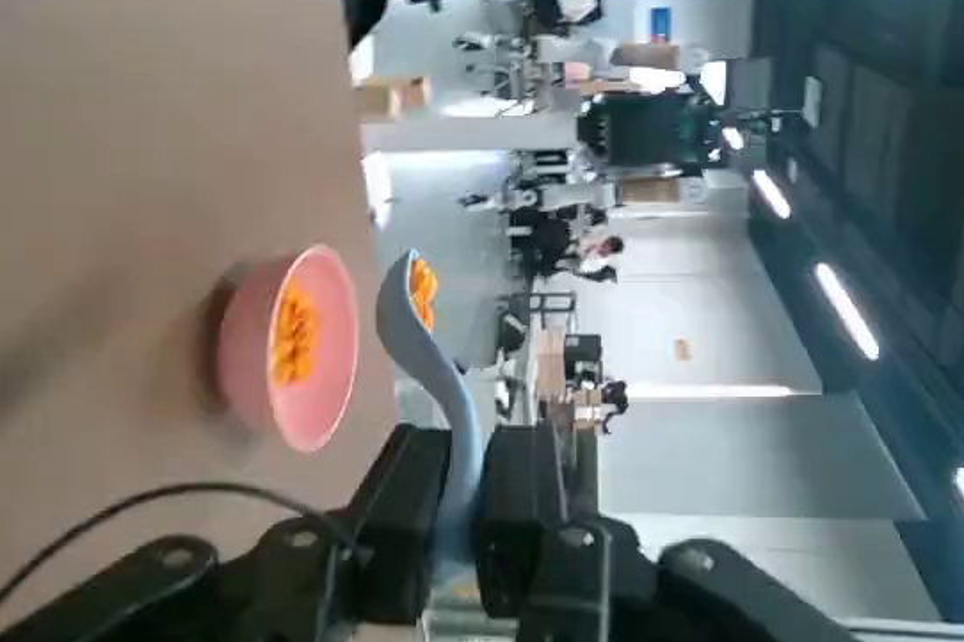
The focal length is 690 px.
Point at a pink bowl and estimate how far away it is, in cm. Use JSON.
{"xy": [305, 409], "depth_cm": 49.4}
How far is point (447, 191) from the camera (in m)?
4.61
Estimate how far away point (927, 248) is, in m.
5.21
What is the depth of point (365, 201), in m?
0.74
